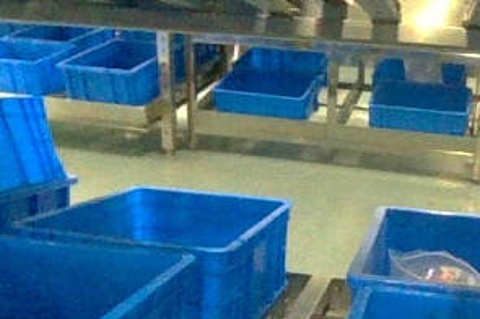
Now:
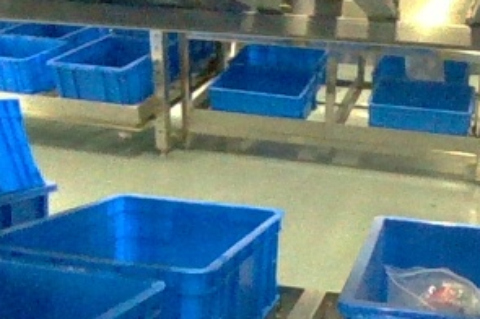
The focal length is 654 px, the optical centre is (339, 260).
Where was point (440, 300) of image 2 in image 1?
[439, 281]
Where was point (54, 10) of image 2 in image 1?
[79, 14]
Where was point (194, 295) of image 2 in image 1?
[215, 273]
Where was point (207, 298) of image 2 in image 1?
[226, 276]
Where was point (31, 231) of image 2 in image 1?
[61, 218]
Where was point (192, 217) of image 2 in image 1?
[207, 207]
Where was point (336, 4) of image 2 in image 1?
[342, 7]
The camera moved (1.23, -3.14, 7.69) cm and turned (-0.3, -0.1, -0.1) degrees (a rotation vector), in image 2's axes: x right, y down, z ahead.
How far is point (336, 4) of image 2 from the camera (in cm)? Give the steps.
Same point in image 1: (342, 7)
Lens distortion: small
Without the rotation = (342, 7) rotated by (0.3, 0.1, 0.1) degrees = (344, 3)
Disparity in x = 344 - 336 = 8 px, too small to triangulate
Estimated depth: about 97.3 cm
